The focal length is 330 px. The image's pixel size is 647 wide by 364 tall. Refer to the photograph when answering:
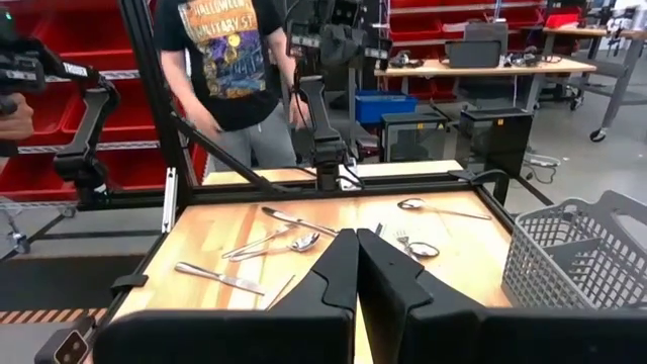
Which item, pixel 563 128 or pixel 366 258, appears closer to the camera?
pixel 366 258

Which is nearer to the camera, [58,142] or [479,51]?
[58,142]

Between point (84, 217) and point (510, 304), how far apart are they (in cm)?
294.1

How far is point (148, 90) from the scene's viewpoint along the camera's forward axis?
0.682 m

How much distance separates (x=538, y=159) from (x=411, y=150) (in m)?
1.258

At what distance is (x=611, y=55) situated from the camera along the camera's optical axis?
3.149 m

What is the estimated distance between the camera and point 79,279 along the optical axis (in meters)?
1.855

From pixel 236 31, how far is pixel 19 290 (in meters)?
1.913

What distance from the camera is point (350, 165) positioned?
37.20 inches

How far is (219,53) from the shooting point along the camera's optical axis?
111.2 centimetres

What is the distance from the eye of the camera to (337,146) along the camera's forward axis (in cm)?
76.5

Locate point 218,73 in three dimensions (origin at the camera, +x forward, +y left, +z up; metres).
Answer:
(1.144, 0.375, 0.386)

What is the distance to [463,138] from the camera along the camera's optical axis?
2619 mm

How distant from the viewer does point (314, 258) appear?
62.1 cm

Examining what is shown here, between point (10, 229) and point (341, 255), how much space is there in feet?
10.050

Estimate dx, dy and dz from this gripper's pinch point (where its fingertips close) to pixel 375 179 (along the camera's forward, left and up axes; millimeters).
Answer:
(759, -124, 27)

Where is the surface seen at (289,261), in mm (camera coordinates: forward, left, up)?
(616, 67, -149)

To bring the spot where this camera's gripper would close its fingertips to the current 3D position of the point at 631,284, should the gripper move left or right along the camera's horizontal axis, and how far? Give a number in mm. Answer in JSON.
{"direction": "right", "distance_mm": 356}

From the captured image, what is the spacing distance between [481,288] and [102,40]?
1902 mm

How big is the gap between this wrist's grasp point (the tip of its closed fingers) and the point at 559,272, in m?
0.392

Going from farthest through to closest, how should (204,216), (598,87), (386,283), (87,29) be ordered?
(598,87)
(87,29)
(204,216)
(386,283)

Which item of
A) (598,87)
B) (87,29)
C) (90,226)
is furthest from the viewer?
(598,87)

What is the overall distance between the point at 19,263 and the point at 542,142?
4399 mm

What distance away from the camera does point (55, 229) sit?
2.367 metres

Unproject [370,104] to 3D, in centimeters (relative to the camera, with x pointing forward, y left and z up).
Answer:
(283.0, -39.6, 67.8)

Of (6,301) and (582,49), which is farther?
(582,49)

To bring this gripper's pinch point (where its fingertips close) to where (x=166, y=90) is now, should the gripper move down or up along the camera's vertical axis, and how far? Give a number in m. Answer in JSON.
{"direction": "up", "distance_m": 0.216}
